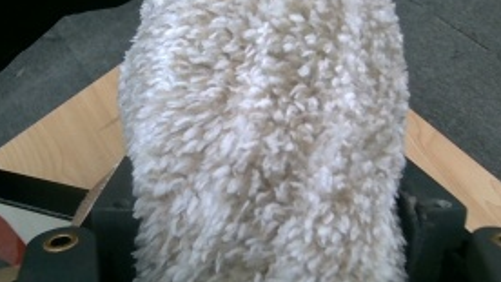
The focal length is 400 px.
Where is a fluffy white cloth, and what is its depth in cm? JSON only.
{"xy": [262, 161], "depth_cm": 6.7}
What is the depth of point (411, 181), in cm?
8.0
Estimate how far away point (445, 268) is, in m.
0.072
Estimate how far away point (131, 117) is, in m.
0.075
